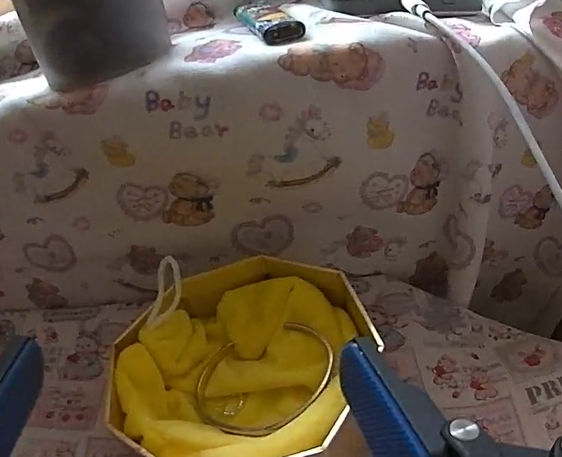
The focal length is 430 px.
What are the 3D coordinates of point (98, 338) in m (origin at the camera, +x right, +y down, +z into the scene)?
(-0.112, 0.070, 0.245)

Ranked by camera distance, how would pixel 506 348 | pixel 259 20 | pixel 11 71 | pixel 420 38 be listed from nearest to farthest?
pixel 420 38, pixel 259 20, pixel 506 348, pixel 11 71

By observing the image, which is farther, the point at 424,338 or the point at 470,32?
the point at 424,338

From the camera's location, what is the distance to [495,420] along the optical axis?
7.47 inches

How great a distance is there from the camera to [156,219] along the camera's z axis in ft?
0.760

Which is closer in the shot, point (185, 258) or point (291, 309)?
point (291, 309)

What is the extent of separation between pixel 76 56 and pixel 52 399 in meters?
0.192

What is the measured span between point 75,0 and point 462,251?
9.77 inches

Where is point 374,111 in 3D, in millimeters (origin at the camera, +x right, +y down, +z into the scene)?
(47, -56, 202)

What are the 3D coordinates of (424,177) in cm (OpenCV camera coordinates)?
(8.2, -2.8, 23.3)

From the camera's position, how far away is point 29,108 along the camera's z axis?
0.186m

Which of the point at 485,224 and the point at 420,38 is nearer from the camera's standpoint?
the point at 420,38

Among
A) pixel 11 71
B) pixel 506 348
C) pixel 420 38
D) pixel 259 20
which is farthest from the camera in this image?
pixel 11 71

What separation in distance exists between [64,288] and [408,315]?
22.0cm

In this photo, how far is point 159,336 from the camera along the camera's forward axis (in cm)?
20.0

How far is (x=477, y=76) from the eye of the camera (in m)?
0.183

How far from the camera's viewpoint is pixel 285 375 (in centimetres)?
18.9

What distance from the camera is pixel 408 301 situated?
253 mm

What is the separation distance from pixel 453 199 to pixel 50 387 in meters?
0.259

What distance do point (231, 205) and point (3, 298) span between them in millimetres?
186

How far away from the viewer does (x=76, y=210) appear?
223mm

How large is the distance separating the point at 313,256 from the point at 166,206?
93 millimetres

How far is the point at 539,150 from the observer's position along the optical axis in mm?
144
